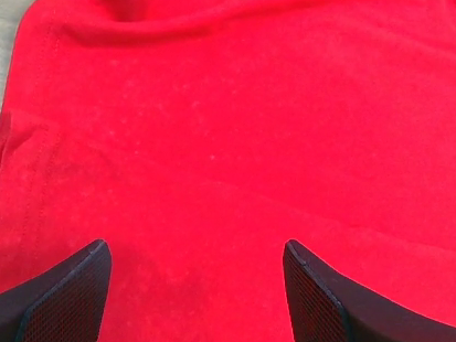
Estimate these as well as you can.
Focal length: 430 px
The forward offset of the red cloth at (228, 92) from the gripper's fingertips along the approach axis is 5.0 in.
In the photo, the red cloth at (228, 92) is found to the right of the gripper.
